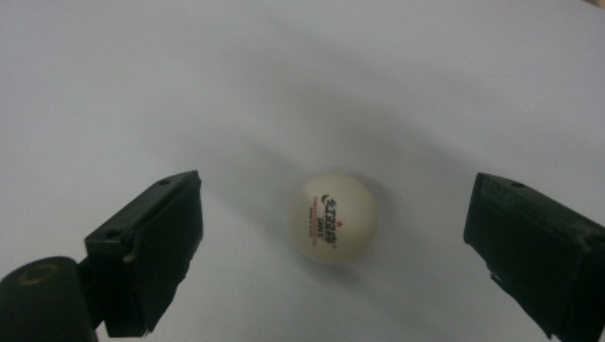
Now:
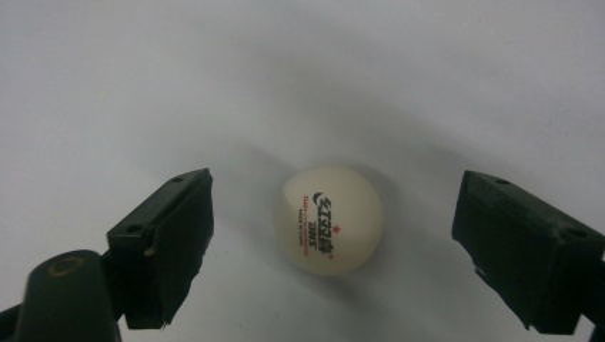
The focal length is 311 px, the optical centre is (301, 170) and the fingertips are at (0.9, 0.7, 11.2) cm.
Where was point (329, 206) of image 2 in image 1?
[334, 205]
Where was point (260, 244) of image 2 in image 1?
[273, 239]
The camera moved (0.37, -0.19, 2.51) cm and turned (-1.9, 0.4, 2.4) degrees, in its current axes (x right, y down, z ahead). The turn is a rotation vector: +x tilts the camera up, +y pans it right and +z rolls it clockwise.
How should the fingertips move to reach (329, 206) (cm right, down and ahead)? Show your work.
In image 1: (334, 205)
Lens distortion: small
With the camera's turn undone = (334, 205) rotated by (1.9, -0.4, -2.4) degrees = (333, 193)
Shift in y = 193 − 206 = -13 px
Pixels from centre = 193 − 170 = 23 px
Depth = (focal length × move down − pixels from centre × move ahead) ÷ shift = (311 × (-0.19) − 23 × 2.51) ÷ (-13) = (-59.09 − 57.73) ÷ (-13) = -116.82 ÷ (-13) = 9.0 cm
Right of the camera = (x − centre x) × depth ÷ focal length = (329 − 301) × 9.0 ÷ 311 = 0.8 cm
Down from the camera = (y − centre y) × depth ÷ focal length = (206 − 170) × 9.0 ÷ 311 = 1.0 cm
From the fingertips = (right, down, depth) − fingertips = (0.8, 1.0, 9.0) − (0.9, 0.7, 11.2) = (-0.1, 0.3, -2.2) cm
Between the fingers? yes
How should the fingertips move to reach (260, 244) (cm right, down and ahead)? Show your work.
In image 1: (273, 239)
Lens distortion: small
With the camera's turn undone = (273, 239) rotated by (1.9, -0.4, -2.4) degrees = (274, 229)
Shift in y = 229 − 244 = -15 px
Pixels from centre = 229 − 170 = 59 px
Depth = (focal length × move down − pixels from centre × move ahead) ÷ shift = (311 × (-0.19) − 59 × 2.51) ÷ (-15) = (-59.09 − 148.09) ÷ (-15) = -207.18 ÷ (-15) = 13.8 cm
Right of the camera = (x − centre x) × depth ÷ focal length = (260 − 301) × 13.8 ÷ 311 = -1.8 cm
Down from the camera = (y − centre y) × depth ÷ focal length = (244 − 170) × 13.8 ÷ 311 = 3.3 cm
From the fingertips = (right, down, depth) − fingertips = (-1.8, 3.3, 13.8) − (0.9, 0.7, 11.2) = (-2.7, 2.6, 2.6) cm
Between the fingers? no
